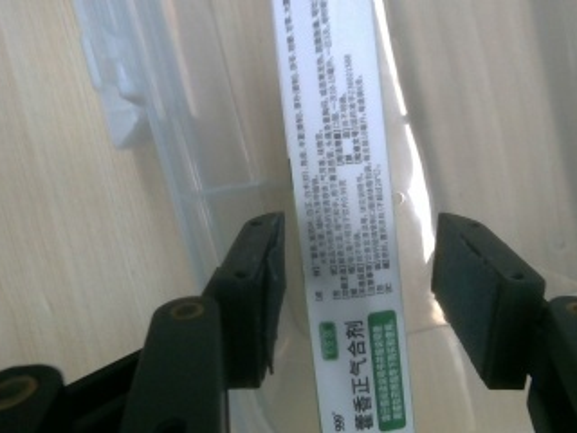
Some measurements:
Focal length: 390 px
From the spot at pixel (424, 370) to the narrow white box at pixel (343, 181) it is 156 millimetres.
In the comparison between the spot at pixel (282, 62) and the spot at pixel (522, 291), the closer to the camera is the spot at pixel (522, 291).
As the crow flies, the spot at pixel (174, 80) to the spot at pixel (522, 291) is 189 millimetres.
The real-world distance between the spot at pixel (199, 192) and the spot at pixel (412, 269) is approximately 121 millimetres.
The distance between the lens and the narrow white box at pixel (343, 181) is 108 millimetres.
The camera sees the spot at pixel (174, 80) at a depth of 205 millimetres.
